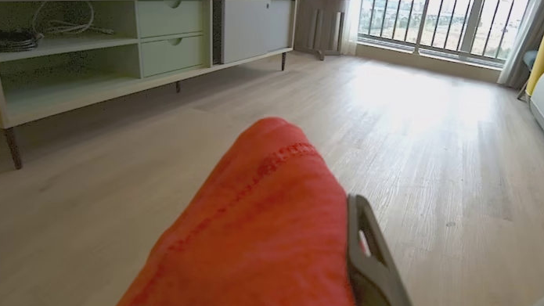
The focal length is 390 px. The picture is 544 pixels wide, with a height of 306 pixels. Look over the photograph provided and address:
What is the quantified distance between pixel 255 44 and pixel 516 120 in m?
1.649

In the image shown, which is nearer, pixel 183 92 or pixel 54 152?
pixel 54 152

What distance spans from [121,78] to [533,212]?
5.232 feet

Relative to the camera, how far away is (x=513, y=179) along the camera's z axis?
1.430 meters

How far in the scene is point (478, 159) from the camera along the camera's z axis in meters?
1.589

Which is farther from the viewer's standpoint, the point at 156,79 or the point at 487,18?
the point at 487,18

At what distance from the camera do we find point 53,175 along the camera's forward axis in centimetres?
128.8

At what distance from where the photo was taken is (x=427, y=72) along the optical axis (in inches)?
129.46

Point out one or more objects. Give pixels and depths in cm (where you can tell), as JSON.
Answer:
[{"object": "low cabinet", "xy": [72, 44], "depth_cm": 133.4}, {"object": "clothing", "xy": [252, 287]}]

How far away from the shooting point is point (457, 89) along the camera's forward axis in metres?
2.804

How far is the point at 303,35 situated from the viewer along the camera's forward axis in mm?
3414

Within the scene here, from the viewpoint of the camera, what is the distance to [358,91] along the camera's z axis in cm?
245.8

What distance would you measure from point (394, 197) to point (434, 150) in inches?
21.30

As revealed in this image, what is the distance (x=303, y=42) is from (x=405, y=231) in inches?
104.56

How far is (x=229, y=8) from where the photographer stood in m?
1.922

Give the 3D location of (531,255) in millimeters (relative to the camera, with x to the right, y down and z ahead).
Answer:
(731, 294, 993)

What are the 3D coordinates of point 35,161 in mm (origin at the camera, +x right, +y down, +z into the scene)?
(-746, 26, 1366)

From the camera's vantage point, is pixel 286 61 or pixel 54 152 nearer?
pixel 54 152
